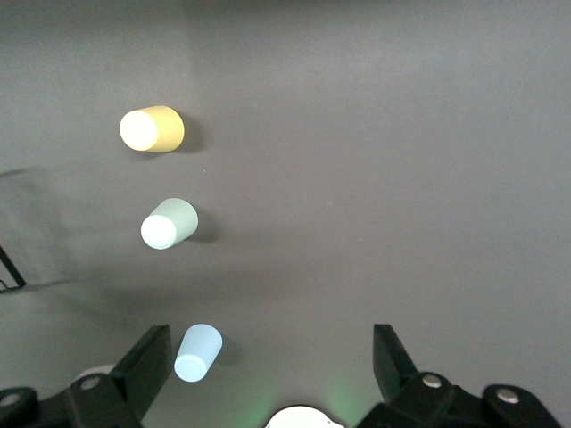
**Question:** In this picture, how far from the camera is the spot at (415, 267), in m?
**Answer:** 0.627m, roughly.

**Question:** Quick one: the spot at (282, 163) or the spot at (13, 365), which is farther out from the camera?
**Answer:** The spot at (13, 365), I'd say.

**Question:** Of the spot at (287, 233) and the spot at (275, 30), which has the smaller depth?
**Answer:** The spot at (275, 30) is nearer.

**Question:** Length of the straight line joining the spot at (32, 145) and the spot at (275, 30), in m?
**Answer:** approx 0.457m

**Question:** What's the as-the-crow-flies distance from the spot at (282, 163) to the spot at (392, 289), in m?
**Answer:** 0.308m

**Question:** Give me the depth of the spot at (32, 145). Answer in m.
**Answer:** Around 0.591m.

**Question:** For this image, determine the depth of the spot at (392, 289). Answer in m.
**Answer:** 0.640m.

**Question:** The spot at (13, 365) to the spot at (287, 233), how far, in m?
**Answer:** Somewhere around 0.643m.

